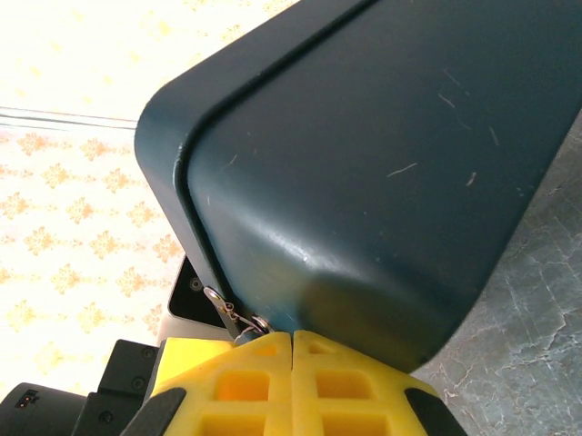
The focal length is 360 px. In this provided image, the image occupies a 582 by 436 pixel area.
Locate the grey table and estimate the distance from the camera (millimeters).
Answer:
(536, 300), 165 millimeters

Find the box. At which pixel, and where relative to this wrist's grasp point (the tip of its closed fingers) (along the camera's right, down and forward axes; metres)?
(364, 163), offset (0.014, -0.046, -0.021)

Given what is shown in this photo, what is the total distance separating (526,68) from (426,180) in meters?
0.044

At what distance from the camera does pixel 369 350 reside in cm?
8.0

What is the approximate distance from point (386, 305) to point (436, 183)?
26mm

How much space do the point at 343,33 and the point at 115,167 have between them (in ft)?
2.605

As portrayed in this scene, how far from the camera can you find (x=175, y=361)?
0.418 ft

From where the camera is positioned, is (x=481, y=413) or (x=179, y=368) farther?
(x=481, y=413)

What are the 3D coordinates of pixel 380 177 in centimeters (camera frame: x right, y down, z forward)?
(1.7, -0.7, 7.1)

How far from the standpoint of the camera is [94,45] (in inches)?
22.75

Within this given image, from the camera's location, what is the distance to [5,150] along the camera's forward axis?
2.436 feet

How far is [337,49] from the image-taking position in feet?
0.296

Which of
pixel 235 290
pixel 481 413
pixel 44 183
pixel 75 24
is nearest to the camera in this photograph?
pixel 235 290

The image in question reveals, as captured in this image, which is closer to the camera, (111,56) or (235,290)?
(235,290)

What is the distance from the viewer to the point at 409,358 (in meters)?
0.071

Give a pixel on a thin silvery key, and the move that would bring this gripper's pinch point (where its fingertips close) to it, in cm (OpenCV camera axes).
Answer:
(215, 298), offset (-2.9, -0.5, 3.5)

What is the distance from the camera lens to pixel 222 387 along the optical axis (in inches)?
2.77

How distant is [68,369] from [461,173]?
784 mm

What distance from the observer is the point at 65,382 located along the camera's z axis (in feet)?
2.094

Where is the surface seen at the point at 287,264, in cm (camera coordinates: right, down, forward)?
(-0.1, 1.0, 7.4)
